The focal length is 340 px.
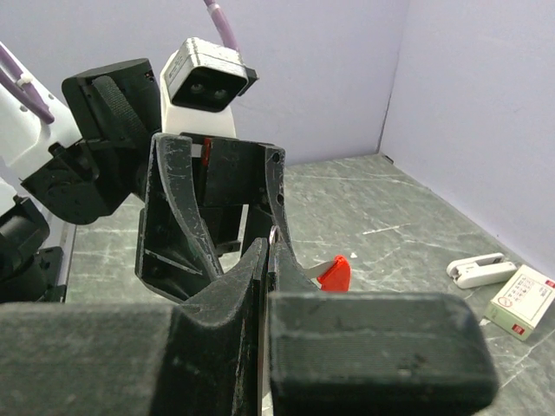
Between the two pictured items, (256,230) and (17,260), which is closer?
(256,230)

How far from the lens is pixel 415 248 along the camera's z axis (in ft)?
1.960

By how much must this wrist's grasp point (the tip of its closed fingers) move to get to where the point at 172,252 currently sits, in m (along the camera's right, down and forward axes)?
(-0.071, 0.014, 0.075)

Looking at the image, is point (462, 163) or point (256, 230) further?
point (462, 163)

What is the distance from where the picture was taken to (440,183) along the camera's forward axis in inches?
30.02

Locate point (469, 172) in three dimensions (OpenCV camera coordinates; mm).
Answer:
(374, -66, 683)

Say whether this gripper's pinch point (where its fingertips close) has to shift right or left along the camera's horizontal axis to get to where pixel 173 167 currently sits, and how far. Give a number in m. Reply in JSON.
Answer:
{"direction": "left", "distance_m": 0.064}

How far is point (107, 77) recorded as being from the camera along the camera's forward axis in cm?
25.5

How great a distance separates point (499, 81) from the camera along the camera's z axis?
0.590m

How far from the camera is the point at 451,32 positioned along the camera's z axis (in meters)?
0.659

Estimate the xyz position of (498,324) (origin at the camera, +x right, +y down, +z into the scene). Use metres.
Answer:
(0.296, 0.164, 0.466)

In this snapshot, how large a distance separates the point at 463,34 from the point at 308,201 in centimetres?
43.2

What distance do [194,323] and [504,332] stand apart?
546 mm

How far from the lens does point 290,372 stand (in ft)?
0.098

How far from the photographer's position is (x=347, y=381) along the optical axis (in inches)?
1.15

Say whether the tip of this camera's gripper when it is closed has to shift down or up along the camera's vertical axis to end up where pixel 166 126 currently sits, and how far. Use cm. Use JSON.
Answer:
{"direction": "up", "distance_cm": 7.0}

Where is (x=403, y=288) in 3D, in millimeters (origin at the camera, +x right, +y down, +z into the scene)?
(183, 126, 519)

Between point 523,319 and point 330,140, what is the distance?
1.846 ft

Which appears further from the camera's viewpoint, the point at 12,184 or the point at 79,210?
the point at 12,184

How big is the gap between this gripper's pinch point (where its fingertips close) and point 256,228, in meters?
0.117

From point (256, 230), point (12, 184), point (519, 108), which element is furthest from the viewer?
point (12, 184)

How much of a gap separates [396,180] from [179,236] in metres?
0.666

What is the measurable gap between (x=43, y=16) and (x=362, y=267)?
0.646m

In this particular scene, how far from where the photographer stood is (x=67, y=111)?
30.4 cm

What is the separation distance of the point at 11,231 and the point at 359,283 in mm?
452

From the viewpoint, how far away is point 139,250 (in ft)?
0.725

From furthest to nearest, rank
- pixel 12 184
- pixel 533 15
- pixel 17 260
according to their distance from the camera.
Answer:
pixel 12 184 > pixel 533 15 > pixel 17 260
